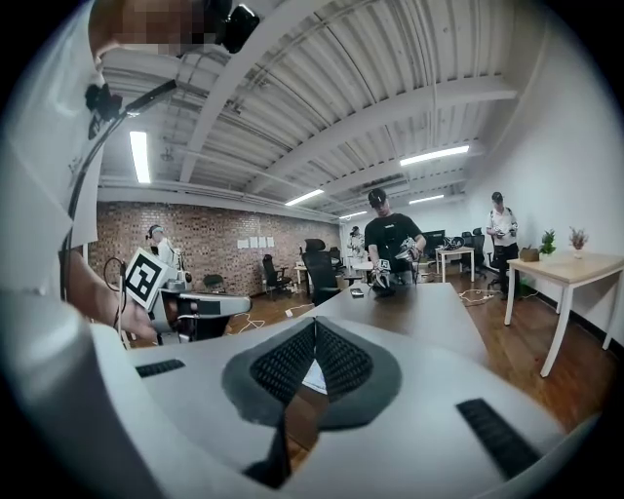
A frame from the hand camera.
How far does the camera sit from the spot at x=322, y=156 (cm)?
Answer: roughly 278.3 centimetres
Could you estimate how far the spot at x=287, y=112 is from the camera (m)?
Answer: roughly 1.631 metres
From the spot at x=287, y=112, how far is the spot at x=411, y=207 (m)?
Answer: roughly 5.208 metres
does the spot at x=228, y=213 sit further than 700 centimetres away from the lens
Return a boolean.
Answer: false
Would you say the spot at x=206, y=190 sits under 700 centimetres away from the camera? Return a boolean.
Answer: true
